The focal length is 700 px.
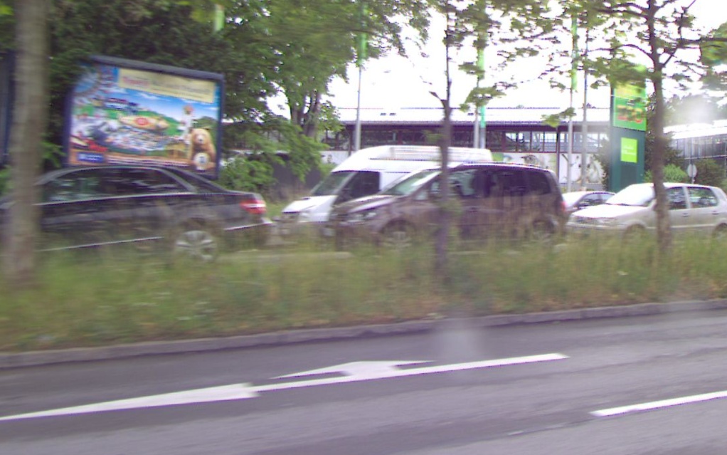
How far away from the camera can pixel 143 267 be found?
329 inches

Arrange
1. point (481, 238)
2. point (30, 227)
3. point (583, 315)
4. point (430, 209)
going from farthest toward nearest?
point (430, 209) > point (481, 238) > point (583, 315) > point (30, 227)

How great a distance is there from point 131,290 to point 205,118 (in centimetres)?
1274

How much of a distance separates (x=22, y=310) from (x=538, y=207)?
661 centimetres

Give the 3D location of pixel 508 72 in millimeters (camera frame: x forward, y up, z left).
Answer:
(12952, 2825, -2766)

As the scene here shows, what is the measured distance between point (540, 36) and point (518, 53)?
1430 millimetres

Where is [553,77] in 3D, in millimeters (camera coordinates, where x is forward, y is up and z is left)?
(12457, 2651, -3489)

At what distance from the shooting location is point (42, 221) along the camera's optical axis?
9.26m

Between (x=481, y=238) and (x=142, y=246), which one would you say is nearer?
(x=142, y=246)

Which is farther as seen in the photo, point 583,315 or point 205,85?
point 205,85

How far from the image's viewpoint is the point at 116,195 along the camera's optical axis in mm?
8836

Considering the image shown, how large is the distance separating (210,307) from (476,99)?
7.06m

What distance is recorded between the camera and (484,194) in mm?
10721

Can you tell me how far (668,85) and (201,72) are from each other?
13.3 meters

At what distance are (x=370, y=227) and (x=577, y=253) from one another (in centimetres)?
320

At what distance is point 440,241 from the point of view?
961 cm

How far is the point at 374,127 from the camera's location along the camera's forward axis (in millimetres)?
74895

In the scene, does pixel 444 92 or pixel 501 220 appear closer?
pixel 444 92

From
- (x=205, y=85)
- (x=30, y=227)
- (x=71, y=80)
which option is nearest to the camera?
(x=30, y=227)

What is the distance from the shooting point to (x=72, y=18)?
1836cm

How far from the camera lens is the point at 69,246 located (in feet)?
28.9

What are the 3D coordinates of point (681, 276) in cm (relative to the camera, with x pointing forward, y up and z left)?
(1031, -75, -492)

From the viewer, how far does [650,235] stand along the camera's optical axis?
11.1 meters
